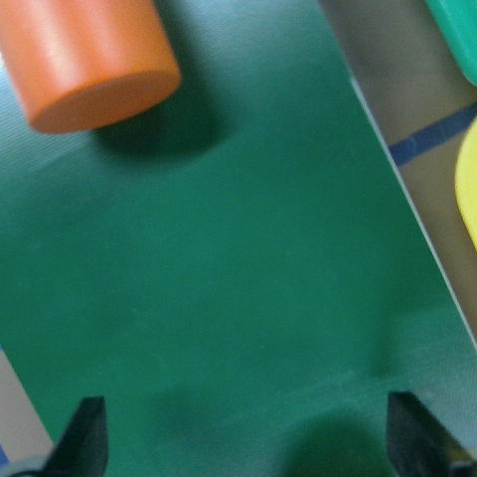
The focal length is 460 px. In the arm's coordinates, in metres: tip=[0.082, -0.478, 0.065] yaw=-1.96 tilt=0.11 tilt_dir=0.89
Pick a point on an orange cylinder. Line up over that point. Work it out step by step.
Orange cylinder: at (78, 59)
Where the gripper would land: (243, 405)
Offset right in the image ~ -0.035 m
Offset up in the image ~ 0.104 m
Image right, in the arm's axes = (cos(yaw), sin(yaw)) = (cos(-1.96), sin(-1.96)) = (-0.379, -0.925)
Image up, in the arm's axes = (-sin(yaw), cos(yaw)) = (0.925, -0.379)
Move = offset right * image right + offset up * image up = -0.035 * (-0.379, -0.925) + 0.104 * (0.925, -0.379) = (0.109, -0.007) m
Goal = tip + move = (0.082, -0.478) + (0.109, -0.007) = (0.191, -0.485) m
Length of the move = sqrt(0.109**2 + (-0.007)**2) = 0.109 m
Lined up already (within 0.02 m)? 0.109 >= 0.02, so no
